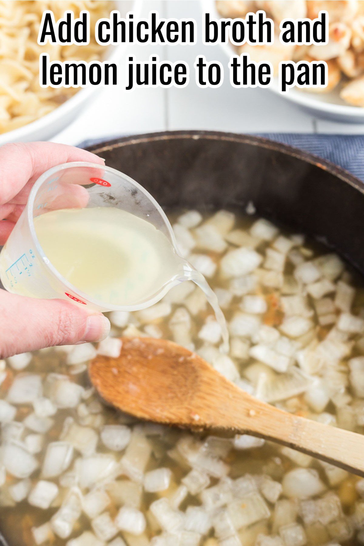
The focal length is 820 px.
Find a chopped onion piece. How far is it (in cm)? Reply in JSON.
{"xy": [136, 456], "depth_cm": 32.3}
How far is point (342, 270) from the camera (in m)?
0.36
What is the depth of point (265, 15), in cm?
37.2
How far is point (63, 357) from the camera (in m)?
0.34
